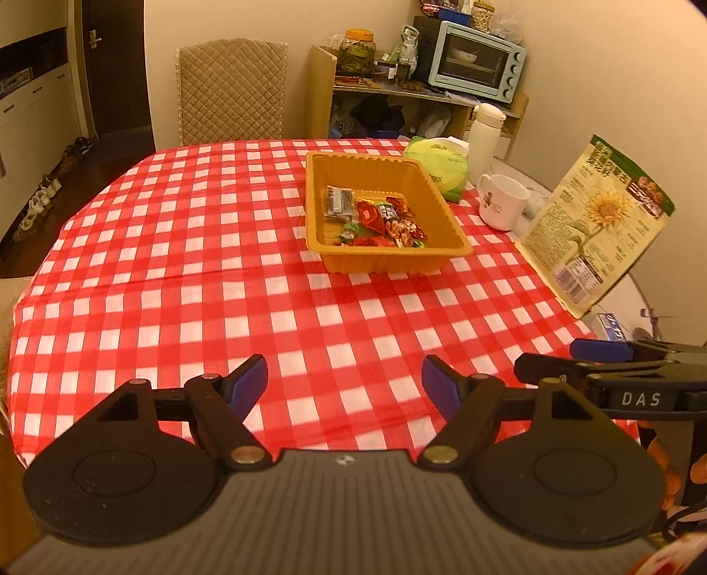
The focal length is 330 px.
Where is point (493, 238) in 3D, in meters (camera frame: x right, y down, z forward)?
(0.271, -0.075, 0.557)

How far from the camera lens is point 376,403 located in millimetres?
323

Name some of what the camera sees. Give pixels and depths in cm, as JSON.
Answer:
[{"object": "leaning sunflower-seed bag", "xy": [592, 230], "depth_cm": 41.6}, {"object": "orange tray", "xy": [380, 261], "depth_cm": 42.7}]

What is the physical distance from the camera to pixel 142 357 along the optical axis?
0.317m

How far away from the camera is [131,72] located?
203.2 cm

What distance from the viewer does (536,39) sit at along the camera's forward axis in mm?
969

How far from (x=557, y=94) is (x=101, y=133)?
3.590 meters

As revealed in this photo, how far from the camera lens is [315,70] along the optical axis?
1140mm

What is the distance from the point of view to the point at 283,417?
0.301 m

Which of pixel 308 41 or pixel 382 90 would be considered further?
pixel 308 41

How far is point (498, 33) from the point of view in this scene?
3.378 feet

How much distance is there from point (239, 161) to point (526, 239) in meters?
0.589

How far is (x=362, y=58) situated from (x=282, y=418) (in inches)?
52.34

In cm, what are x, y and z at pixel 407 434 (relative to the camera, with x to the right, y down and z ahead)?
(6.3, 15.5, 30.0)

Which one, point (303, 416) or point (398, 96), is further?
point (398, 96)

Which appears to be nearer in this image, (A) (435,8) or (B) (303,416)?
(B) (303,416)

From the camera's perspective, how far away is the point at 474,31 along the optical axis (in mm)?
963

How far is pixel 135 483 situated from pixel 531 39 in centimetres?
170.4
